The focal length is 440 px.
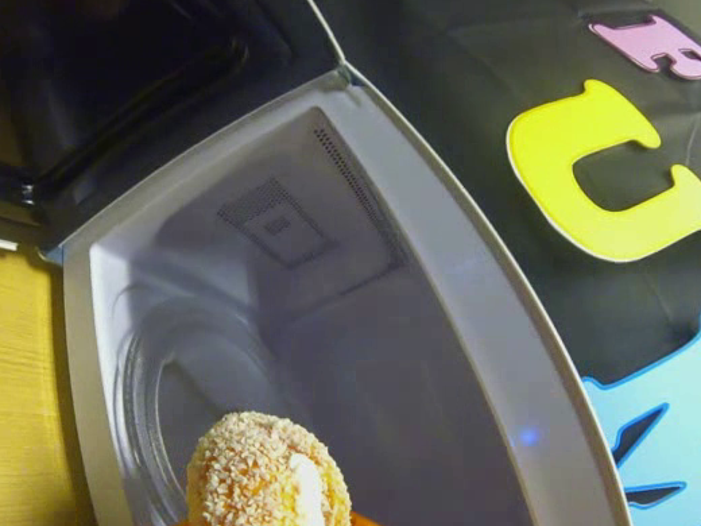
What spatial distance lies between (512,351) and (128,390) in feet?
0.616

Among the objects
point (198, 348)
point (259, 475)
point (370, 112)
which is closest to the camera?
point (259, 475)

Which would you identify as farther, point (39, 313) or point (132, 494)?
point (39, 313)

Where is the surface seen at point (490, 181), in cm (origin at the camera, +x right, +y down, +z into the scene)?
(19.4, -13.2, 56.5)

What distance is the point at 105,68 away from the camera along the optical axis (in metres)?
0.156

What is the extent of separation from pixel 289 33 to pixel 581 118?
0.553 meters

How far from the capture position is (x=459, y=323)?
0.476 feet

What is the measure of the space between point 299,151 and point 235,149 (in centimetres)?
4.3

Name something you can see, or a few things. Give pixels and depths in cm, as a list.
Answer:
- round turntable (162, 409): 21.1 cm
- microwave (351, 287): 42.7 cm
- crumbed roll (270, 517): 8.8 cm

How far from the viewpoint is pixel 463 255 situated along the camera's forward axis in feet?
0.512

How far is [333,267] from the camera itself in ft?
1.337

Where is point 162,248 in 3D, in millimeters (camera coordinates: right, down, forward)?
(-125, -14, 271)

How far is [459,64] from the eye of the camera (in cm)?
62.2

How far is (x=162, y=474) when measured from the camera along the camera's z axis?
179 mm

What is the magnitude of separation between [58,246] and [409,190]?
8.51 inches

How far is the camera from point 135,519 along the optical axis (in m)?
0.143

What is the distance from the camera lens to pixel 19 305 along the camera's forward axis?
198 millimetres

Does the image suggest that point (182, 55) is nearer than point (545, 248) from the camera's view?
Yes
